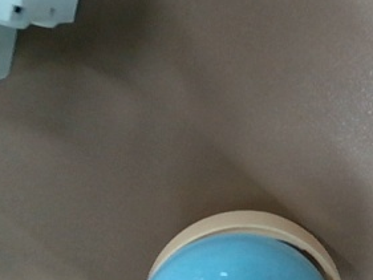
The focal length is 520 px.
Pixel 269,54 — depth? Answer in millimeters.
154 mm
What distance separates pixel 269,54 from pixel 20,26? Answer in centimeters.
7 cm
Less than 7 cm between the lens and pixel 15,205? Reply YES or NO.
NO
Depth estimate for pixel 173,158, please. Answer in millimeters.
167 mm
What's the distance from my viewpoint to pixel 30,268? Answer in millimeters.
184 mm
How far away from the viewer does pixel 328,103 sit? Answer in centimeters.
15 cm
